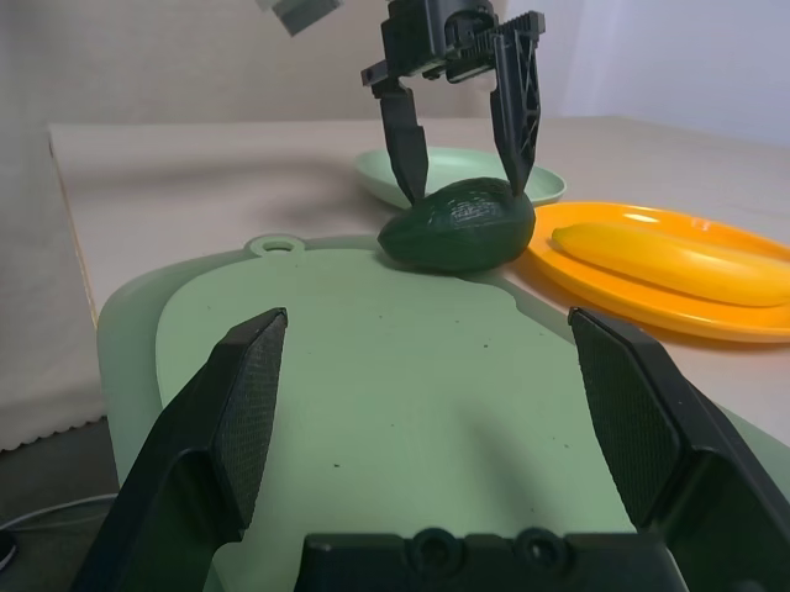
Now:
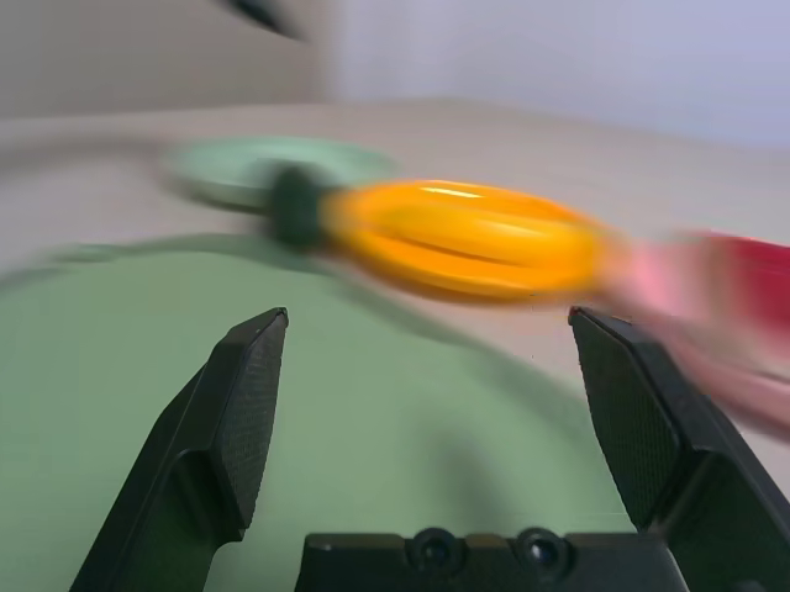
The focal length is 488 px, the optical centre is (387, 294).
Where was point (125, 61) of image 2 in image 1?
[308, 78]
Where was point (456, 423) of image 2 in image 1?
hidden
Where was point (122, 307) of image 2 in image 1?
[328, 300]
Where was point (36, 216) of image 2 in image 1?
[249, 211]
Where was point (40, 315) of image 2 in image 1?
[262, 298]
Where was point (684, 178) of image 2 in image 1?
out of view
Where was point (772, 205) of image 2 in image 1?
out of view
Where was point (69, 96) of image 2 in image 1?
[259, 109]
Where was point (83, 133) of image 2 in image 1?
[277, 141]
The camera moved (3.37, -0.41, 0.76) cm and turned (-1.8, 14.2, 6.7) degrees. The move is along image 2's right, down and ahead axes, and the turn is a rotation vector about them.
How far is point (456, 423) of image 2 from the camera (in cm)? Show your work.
In image 1: hidden, so can't triangulate
Depth ≈ 18.0 cm
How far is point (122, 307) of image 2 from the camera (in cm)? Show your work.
In image 1: (328, 300)
Lens distortion: small
Corrected for the turn = (328, 300) rotated by (1.8, -14.2, -6.7) degrees = (199, 299)
Parallax in x = 199 − 122 = 77 px
Pixels from centre = 199 − 387 = -188 px
Depth = (focal length × move right − pixels from centre × move ahead) / parallax = (488 × 3.37 − (-188) × 0.76) / 77 = (1644.56 − (-142.88)) / 77 = 1787.44 / 77 = 23.2 cm
